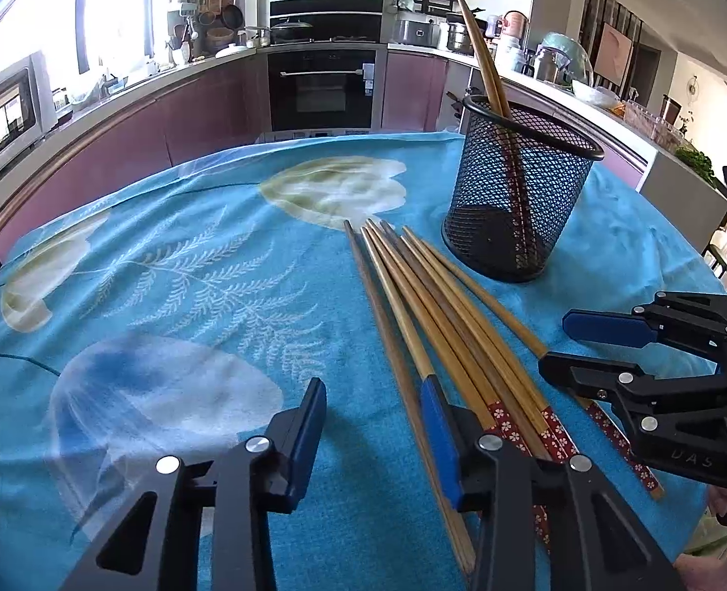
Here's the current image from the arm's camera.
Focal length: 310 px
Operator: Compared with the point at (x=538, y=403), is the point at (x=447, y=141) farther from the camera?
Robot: Yes.
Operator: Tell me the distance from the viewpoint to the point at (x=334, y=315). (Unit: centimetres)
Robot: 16.0 centimeters.
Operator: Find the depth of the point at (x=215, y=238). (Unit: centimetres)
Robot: I'd say 19.8 centimeters.
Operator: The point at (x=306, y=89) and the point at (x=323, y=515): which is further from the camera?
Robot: The point at (x=306, y=89), by depth.
